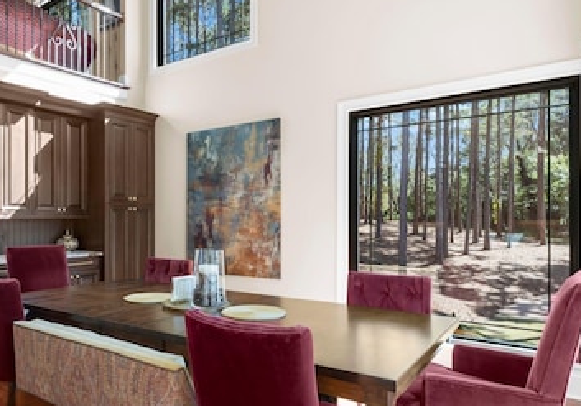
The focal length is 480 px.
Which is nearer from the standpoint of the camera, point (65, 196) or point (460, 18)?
point (460, 18)

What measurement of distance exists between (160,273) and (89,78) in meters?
2.96

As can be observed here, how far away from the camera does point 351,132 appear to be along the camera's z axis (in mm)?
4512

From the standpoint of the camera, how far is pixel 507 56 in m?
3.84

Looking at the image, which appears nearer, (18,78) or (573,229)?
(573,229)

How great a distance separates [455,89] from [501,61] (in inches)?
13.8

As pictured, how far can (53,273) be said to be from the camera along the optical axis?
3769mm

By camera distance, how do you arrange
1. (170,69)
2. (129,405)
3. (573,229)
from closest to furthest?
(129,405), (573,229), (170,69)

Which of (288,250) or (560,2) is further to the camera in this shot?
(288,250)

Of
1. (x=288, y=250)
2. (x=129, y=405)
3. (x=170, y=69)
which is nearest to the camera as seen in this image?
(x=129, y=405)

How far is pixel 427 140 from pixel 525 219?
97 cm

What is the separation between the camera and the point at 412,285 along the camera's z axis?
3005mm

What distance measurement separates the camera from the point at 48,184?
16.2ft

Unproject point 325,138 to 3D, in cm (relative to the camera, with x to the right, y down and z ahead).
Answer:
(29, -59, 459)

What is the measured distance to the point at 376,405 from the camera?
1.62 m

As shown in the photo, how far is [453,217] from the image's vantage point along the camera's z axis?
13.5 feet

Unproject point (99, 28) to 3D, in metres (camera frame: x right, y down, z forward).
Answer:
(-2.53, -2.29, 6.05)

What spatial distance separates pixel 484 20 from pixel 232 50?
249 centimetres

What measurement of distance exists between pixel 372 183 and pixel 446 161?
637 millimetres

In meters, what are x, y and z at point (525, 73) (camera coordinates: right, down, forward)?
(1.65, -0.92, 3.76)

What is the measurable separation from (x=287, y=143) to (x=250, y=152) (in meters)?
0.44

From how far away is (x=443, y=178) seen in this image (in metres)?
4.15

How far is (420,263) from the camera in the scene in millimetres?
4262
